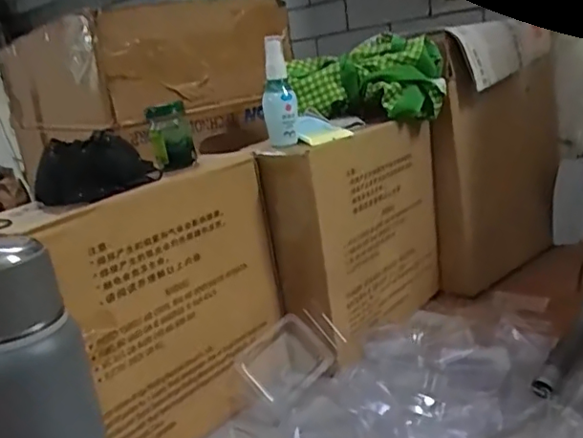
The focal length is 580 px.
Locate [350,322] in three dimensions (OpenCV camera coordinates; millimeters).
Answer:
(72, 127, 715)

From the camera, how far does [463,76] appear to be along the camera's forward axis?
81.0 centimetres

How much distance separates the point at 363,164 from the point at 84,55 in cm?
40.0

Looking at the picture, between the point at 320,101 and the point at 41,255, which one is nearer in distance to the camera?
the point at 41,255

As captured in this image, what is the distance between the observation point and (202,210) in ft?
1.97

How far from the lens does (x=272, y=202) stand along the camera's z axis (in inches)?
26.63

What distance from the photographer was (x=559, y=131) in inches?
41.73

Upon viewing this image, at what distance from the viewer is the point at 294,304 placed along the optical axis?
69.3 cm

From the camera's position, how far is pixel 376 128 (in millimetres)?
728

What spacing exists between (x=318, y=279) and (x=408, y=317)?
0.707 feet

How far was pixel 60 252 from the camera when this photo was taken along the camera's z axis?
1.562 feet

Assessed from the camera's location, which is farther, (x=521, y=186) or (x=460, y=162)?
(x=521, y=186)

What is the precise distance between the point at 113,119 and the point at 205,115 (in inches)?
5.22

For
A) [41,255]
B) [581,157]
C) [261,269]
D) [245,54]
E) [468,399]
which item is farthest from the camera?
[581,157]

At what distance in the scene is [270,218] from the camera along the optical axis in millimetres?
678

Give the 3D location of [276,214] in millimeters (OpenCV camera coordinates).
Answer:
(-17, -5, 682)

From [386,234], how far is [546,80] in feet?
1.65

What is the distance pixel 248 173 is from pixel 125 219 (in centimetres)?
16.7

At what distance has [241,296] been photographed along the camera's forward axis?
0.66m

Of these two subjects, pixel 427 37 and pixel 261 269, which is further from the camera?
pixel 427 37

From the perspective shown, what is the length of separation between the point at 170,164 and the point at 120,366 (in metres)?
0.21

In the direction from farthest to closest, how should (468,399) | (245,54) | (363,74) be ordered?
(245,54)
(363,74)
(468,399)

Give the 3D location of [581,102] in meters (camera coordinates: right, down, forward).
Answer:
(0.510, -0.204, 1.028)
